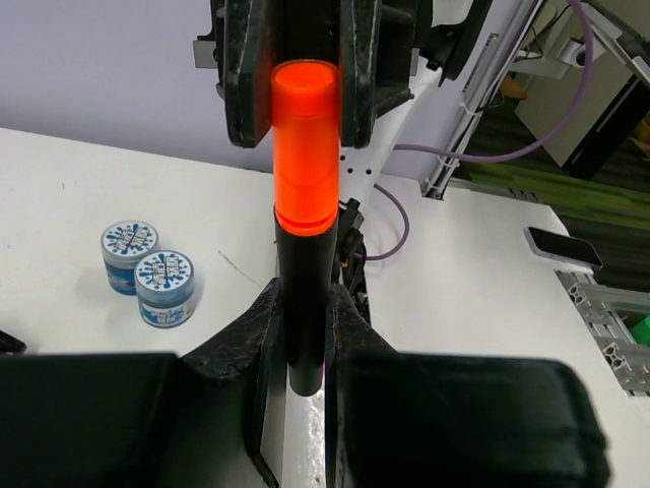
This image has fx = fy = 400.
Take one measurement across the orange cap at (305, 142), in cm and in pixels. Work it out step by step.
Actual span ≈ 3.8 cm
Endpoints: (303, 60), (309, 235)
Span in pixels = √((309 - 303)² + (235 - 60)²) = 175 px
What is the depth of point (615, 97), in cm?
271.9
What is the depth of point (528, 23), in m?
0.581
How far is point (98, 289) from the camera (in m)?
0.492
